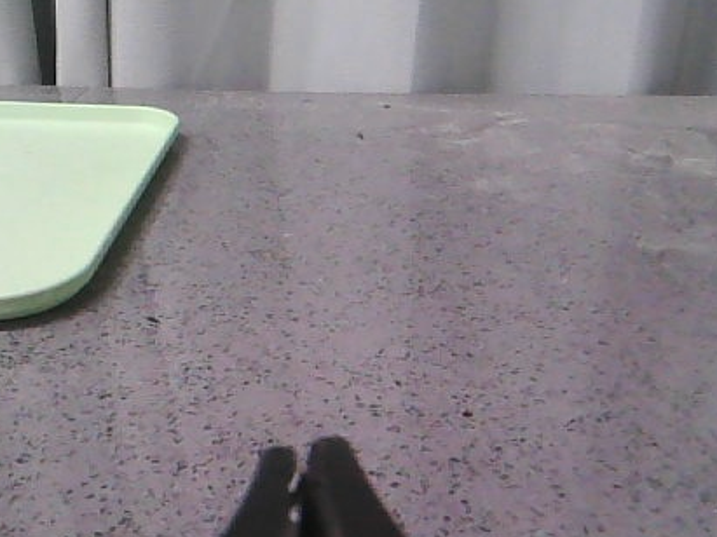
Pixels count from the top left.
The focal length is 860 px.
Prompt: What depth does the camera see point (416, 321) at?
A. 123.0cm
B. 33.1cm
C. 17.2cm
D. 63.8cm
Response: B. 33.1cm

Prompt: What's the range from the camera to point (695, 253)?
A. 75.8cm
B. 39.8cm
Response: B. 39.8cm

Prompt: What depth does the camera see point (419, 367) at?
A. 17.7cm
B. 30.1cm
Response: B. 30.1cm

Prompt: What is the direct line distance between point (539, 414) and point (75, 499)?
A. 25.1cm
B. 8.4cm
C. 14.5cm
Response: C. 14.5cm

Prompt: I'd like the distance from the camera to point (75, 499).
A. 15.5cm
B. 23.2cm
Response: B. 23.2cm

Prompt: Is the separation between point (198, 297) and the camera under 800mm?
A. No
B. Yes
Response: B. Yes

